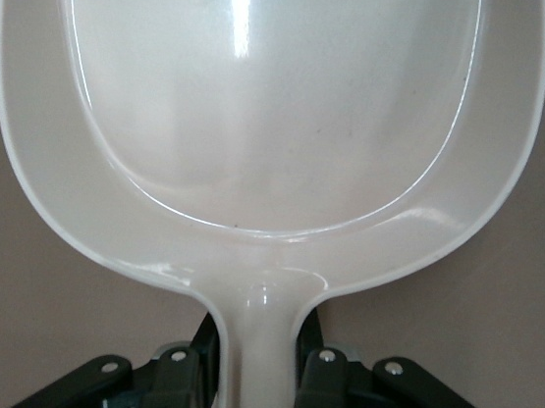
Input: How far from the camera would you say point (324, 125) is, in centimeters? Return JSON.
Output: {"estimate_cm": 18.4}
Input: Which one is farther, camera-wise: point (382, 132) or point (423, 332)? Return JSON.
Output: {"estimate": "point (423, 332)"}
Input: Do you think point (535, 259) or point (432, 384) is closer to the camera? Return JSON.
Output: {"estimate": "point (432, 384)"}
Input: How much extra distance from the camera does point (46, 255) have compared with point (83, 383), in centimeters? Return JSON.
Output: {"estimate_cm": 12.2}
Input: Please give distance of point (83, 383) from point (382, 132). [centimeters] Return JSON.
Output: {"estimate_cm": 15.3}
Input: Can you estimate how far point (324, 125) is from point (423, 332), in centimeters? Return JSON.
Output: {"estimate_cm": 12.8}
Input: Using depth, how far is point (432, 384) from point (46, 255), in centimeters? Return JSON.
Output: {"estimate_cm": 21.7}
